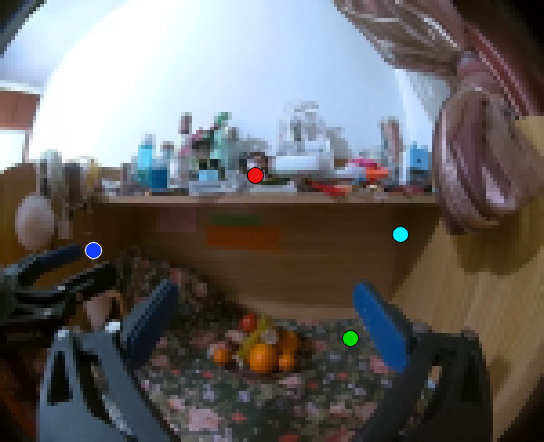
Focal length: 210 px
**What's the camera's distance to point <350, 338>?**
~17.1 in

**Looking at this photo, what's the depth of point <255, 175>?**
~16.5 in

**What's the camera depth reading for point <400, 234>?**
~17.9 in

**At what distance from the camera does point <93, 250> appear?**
~16.2 in

